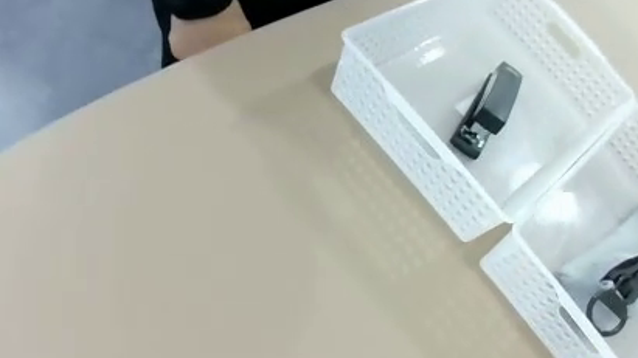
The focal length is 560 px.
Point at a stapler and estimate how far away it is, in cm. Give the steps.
Position in the image: (489, 110)
Edge pixels: (472, 101), (507, 122)
Size in pixels = √((507 − 472)² + (122 − 101)²) = 41 px
Physical size ≈ 3.9 cm
Depth = focal length × physical size ÷ size in pixels = 560 × 3.9 ÷ 41 = 53.3 cm
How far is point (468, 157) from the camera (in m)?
0.541
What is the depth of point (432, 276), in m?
0.479
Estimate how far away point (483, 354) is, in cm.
46.5
